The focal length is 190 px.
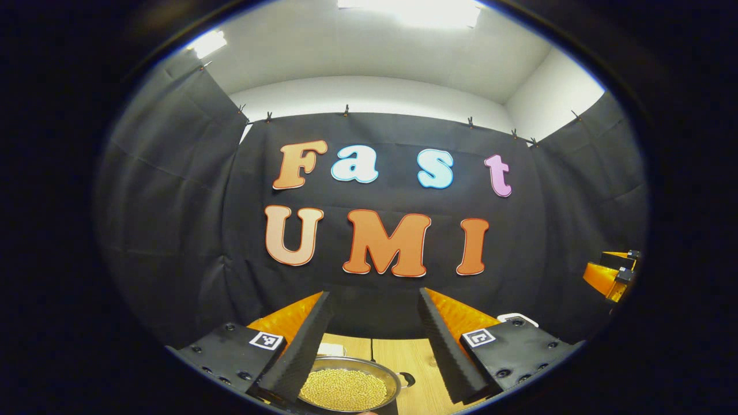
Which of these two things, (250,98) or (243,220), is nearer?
(243,220)

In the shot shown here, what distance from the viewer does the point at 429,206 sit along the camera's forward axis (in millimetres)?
762

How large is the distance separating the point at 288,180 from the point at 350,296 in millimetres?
693

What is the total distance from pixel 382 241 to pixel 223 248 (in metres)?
0.888

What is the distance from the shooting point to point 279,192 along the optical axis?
0.840 metres

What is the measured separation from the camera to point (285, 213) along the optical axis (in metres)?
0.808

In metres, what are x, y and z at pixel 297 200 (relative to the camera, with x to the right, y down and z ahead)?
(-0.328, -0.053, 0.828)

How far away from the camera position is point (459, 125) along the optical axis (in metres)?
0.801

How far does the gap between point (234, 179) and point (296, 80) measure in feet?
4.925

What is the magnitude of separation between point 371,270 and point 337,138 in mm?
727

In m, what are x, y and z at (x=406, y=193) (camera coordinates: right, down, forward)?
(0.171, -0.080, 0.781)

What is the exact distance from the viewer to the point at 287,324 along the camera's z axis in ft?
0.268

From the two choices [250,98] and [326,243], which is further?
[250,98]

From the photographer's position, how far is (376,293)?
74.6cm

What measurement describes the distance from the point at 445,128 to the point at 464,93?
1.190 meters

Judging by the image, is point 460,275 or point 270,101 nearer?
point 460,275

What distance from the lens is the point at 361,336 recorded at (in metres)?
0.721

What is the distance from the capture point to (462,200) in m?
0.756

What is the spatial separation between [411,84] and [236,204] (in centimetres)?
184.4

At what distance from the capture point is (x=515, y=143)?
0.751 meters

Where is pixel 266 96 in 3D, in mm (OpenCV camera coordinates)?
(-1103, -1410, 1420)
